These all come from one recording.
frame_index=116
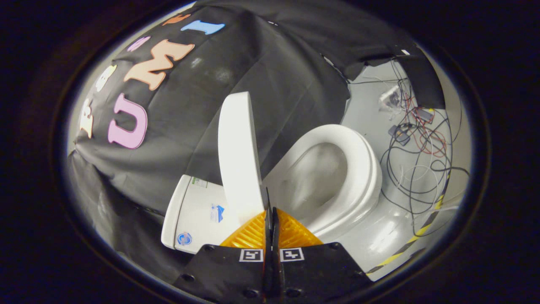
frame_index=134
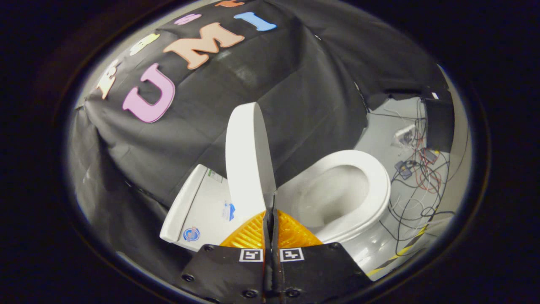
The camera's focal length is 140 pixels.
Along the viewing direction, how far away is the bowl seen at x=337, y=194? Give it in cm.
about 45.8 centimetres

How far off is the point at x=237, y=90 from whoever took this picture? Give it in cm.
about 56.4 centimetres

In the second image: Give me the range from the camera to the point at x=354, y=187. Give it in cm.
about 39.0 centimetres

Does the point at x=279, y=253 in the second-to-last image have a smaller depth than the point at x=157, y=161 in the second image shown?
yes

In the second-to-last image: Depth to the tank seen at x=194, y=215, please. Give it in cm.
about 33.1 centimetres

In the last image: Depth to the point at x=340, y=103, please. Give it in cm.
about 75.7 centimetres

